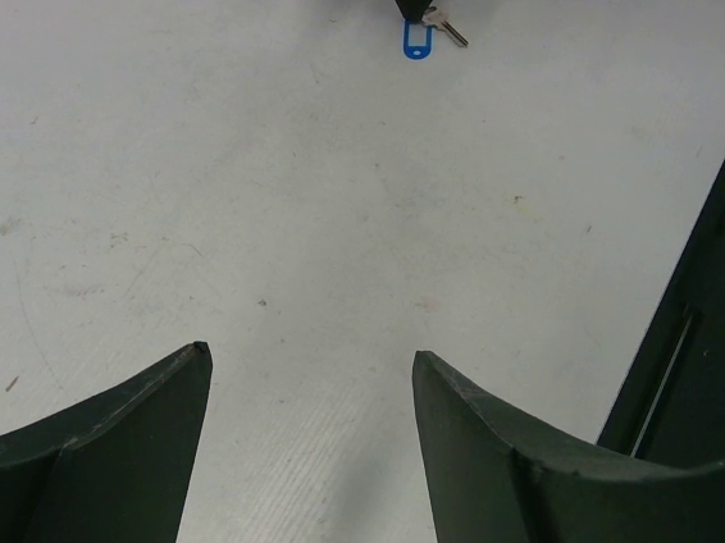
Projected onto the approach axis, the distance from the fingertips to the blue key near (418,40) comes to 340 millimeters.
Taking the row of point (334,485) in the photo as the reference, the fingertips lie above it.
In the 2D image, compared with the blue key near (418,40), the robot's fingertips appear lower.
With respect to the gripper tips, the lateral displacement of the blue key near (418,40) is 75 millimeters right.
